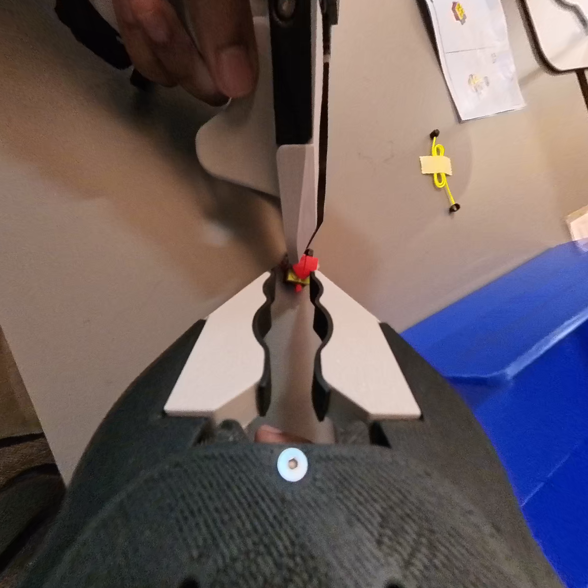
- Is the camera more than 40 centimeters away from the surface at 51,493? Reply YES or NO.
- YES
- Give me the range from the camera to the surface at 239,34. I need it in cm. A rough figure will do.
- 9 centimeters
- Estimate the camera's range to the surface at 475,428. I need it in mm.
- 60 millimeters
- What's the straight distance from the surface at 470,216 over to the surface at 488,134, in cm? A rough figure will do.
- 9 centimeters
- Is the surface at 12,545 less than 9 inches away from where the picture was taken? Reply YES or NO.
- NO
